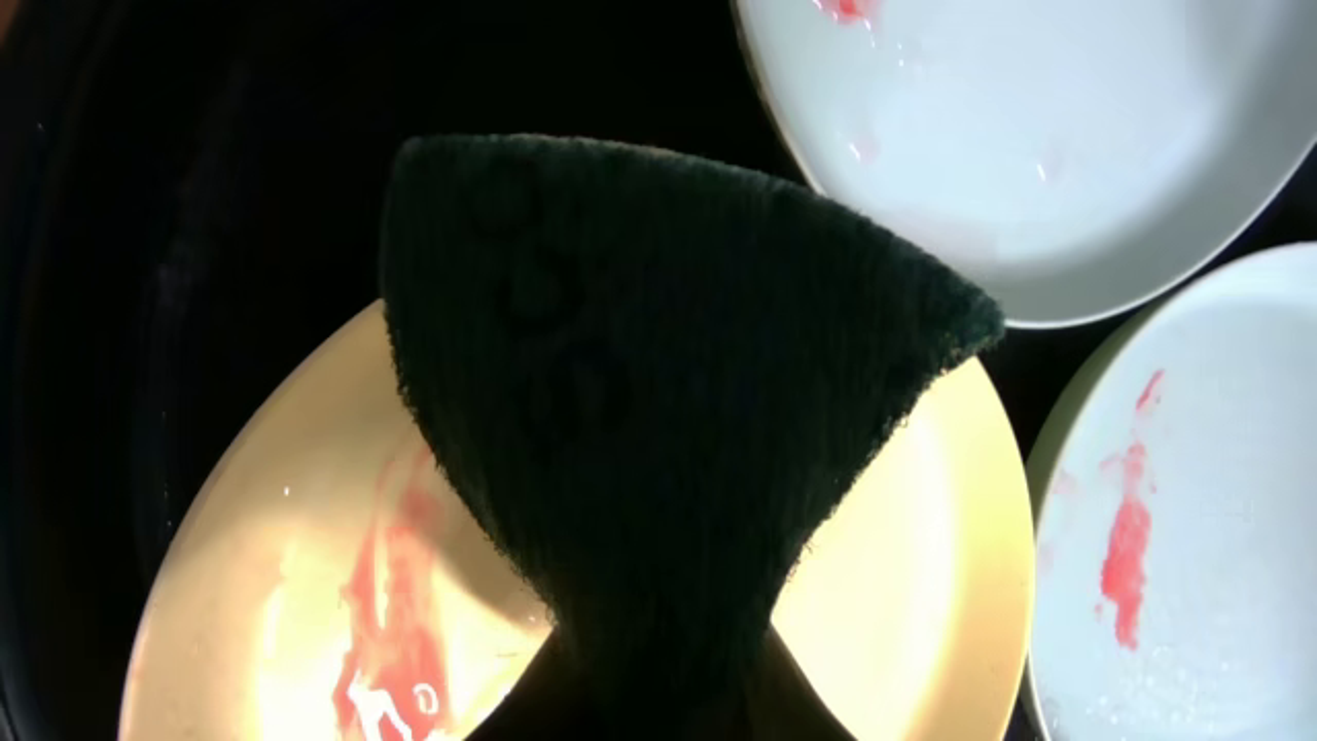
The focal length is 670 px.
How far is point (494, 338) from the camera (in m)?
0.060
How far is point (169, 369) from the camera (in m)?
0.111
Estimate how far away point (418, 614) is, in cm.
13.0
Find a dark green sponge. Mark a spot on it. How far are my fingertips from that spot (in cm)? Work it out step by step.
Where the fingertips would meet: at (656, 608), depth ≈ 9.5 cm
Dark green sponge: at (673, 336), depth ≈ 5.8 cm
Ahead = object depth - fingertip depth = 5.8 - 9.5 = -3.7 cm
Right of the fingertips ≈ 0.2 cm
Down from the fingertips ≈ -3.7 cm
Distance = √(ahead² + right² + down²) = √((-3.7)² + 0.2² + (-3.7)²) = 5.2 cm
